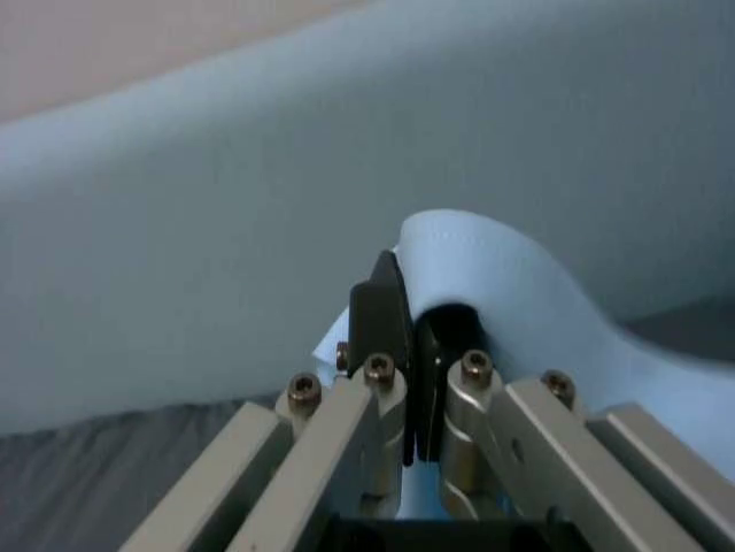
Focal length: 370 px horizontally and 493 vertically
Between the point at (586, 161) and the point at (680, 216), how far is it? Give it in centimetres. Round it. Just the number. 15
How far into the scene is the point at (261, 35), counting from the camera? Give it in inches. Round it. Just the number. 20
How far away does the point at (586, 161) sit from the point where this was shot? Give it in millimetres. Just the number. 448
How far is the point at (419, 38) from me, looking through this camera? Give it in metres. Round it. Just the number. 0.41
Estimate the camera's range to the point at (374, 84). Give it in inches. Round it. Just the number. 17
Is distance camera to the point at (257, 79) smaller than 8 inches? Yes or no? no
